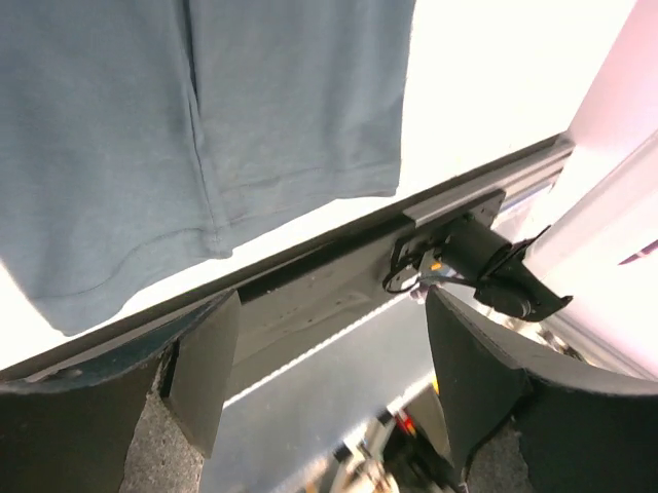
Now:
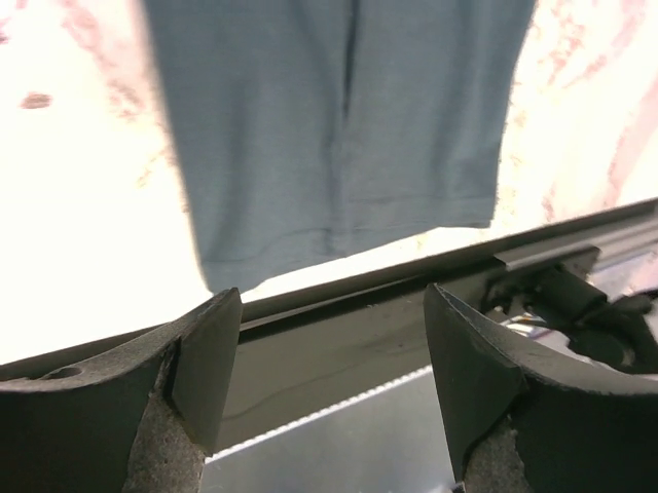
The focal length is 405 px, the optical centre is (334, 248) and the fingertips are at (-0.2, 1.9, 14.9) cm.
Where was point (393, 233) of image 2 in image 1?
[284, 215]
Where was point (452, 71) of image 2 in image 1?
[337, 16]
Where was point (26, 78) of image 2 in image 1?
out of view
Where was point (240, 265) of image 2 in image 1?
[83, 298]
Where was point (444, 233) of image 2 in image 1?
[345, 204]
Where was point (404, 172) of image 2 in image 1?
[289, 147]
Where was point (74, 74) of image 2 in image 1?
out of view
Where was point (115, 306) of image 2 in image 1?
out of view
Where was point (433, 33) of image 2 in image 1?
out of view
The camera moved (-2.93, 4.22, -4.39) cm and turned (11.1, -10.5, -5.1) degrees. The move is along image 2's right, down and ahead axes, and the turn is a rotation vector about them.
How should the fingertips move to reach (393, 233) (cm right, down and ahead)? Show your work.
Match in image 1: (284, 215)
Lens distortion: small
Corrected for the turn = (284, 215) rotated by (-11.1, 10.5, 5.1) degrees = (358, 293)
Shift in y = 293 - 233 = 60 px
Pixels from centre = 293 - 248 = 45 px
Depth = (focal length * move down - pixels from centre * move ahead) / shift = (405 * 4.22 - 45 * (-4.39)) / 60 = (1709.1 - (-197.55)) / 60 = 1906.65 / 60 = 31.8 cm
Right of the camera = (x - centre x) * depth / focal length = (393 - 334) * 31.8 / 405 = 4.6 cm
Down from the camera = (y - centre y) * depth / focal length = (233 - 248) * 31.8 / 405 = -1.2 cm
Offset = (right, down, depth) - fingertips = (4.6, -1.2, 31.8) - (-0.2, 1.9, 14.9) = (4.8, -3.1, 16.9) cm
Between the fingers? no
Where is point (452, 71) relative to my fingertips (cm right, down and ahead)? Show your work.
Match in image 1: (337, 16)
Lens distortion: small
Corrected for the turn = (337, 16) rotated by (-11.1, 10.5, 5.1) degrees = (425, 111)
Shift in y = 111 - 71 = 40 px
Pixels from centre = 111 - 248 = -137 px
Depth = (focal length * move down - pixels from centre * move ahead) / shift = (405 * 4.22 - (-137) * (-4.39)) / 40 = (1709.1 - 601.43) / 40 = 1107.67 / 40 = 27.7 cm
Right of the camera: about 8.2 cm
Down from the camera: about -12.3 cm
Offset = (right, down, depth) - fingertips = (8.2, -12.3, 27.7) - (-0.2, 1.9, 14.9) = (8.4, -14.2, 12.8) cm
Between the fingers? no
